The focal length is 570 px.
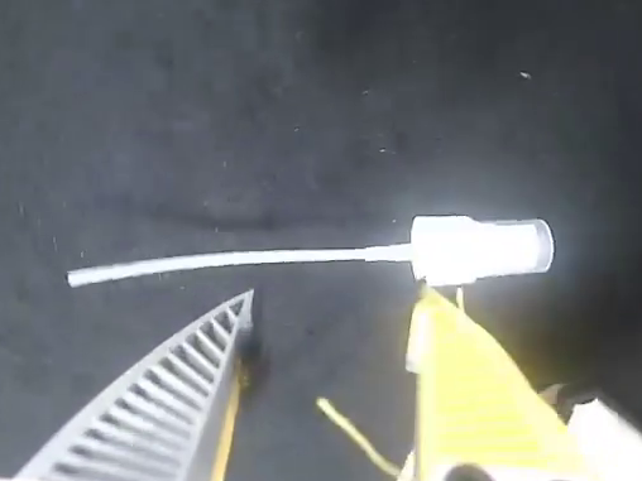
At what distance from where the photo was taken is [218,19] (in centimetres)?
17.6

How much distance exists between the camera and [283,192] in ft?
0.645

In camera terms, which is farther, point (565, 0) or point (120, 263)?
point (120, 263)

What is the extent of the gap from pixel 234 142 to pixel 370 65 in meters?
0.051

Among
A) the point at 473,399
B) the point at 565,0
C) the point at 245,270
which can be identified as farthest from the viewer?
the point at 245,270

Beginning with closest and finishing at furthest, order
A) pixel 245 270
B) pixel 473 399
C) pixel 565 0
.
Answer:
1. pixel 473 399
2. pixel 565 0
3. pixel 245 270

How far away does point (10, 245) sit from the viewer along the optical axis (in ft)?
0.685

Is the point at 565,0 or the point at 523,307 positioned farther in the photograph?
the point at 523,307

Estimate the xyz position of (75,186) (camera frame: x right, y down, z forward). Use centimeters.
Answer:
(-8.5, -1.9, 19.9)

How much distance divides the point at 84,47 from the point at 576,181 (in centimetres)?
16.5

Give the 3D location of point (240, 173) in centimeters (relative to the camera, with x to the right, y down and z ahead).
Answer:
(-2.7, -2.3, 19.5)

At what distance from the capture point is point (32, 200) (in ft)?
0.662

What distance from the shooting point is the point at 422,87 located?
0.180 meters

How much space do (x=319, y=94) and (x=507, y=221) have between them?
0.077 m

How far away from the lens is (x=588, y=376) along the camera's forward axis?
0.225 meters

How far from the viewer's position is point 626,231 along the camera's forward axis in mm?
198

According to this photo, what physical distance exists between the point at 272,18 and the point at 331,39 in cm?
1.9

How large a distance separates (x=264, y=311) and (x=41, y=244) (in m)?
0.084

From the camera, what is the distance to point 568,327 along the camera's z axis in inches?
8.48

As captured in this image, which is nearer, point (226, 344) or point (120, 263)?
point (226, 344)

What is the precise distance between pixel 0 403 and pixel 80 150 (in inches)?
4.68

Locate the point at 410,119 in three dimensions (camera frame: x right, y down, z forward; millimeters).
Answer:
(29, -39, 184)

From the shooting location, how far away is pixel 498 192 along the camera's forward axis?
0.635 ft
